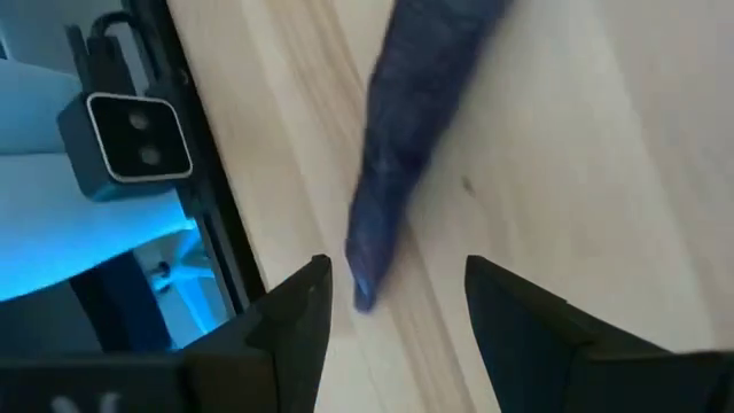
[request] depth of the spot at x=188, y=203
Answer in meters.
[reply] 0.197 meters
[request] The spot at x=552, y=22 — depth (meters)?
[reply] 0.136 meters
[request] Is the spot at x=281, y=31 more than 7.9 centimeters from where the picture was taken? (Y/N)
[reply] Y
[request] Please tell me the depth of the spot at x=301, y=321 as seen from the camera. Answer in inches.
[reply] 2.6 inches
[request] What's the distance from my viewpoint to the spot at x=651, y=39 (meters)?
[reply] 0.124 meters
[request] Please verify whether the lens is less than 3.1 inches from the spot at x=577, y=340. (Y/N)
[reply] Y
